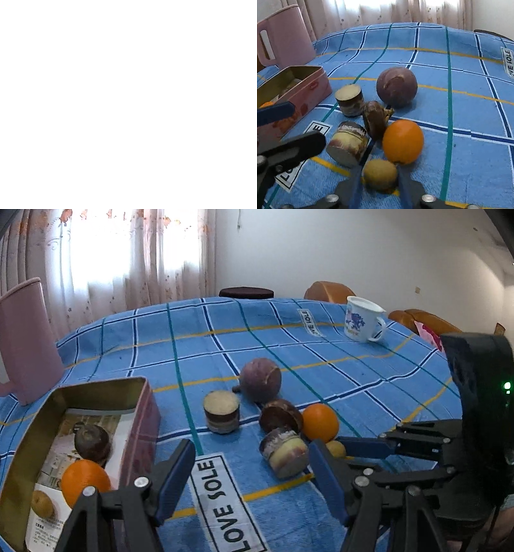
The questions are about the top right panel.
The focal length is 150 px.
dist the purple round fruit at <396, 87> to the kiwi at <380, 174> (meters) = 0.097
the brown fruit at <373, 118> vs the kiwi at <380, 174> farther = brown fruit
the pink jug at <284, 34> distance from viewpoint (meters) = 0.362
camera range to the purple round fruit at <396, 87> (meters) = 0.168
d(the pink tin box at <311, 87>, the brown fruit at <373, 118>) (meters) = 0.131
